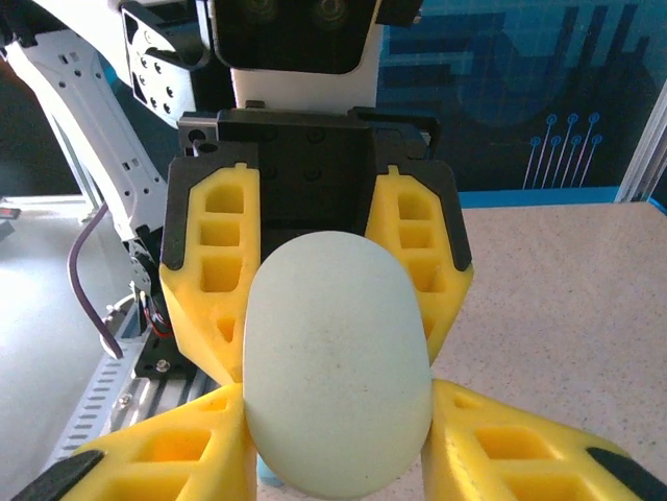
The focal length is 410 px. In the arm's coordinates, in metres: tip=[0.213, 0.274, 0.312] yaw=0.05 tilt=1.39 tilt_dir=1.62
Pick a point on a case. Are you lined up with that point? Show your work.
Case: pixel (335, 360)
Where the gripper would land if lowered straight down: (341, 406)
Gap right in the picture ≈ -0.002 m
Gap up in the picture ≈ 0.002 m
Picture right, in the arm's axes = (cos(yaw), sin(yaw)) = (cos(0.05), sin(0.05)) = (0.999, 0.050)
Picture up, in the arm's axes = (-sin(yaw), cos(yaw)) = (-0.050, 0.999)
Move = gap right · picture right + gap up · picture up = -0.002 · (0.999, 0.050) + 0.002 · (-0.050, 0.999) = (-0.002, 0.002) m
New position = tip + move = (0.213, 0.274) + (-0.002, 0.002) = (0.211, 0.276) m
Length of the move = √((-0.002)² + 0.002²) = 0.003 m
Lined up (within 0.02 m)? 0.003 < 0.02, so yes
